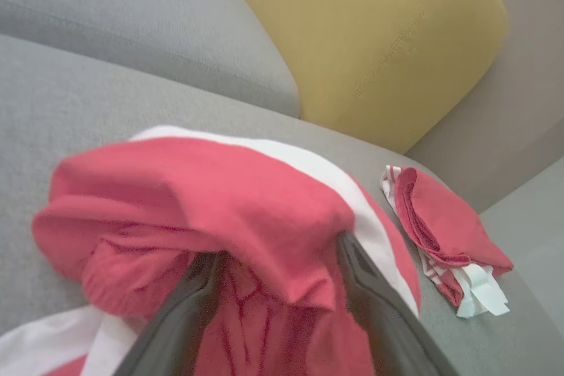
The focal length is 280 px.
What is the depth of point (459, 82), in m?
0.580
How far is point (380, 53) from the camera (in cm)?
50.0
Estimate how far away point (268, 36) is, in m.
0.707
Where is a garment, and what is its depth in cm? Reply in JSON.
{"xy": [463, 259], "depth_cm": 28.3}
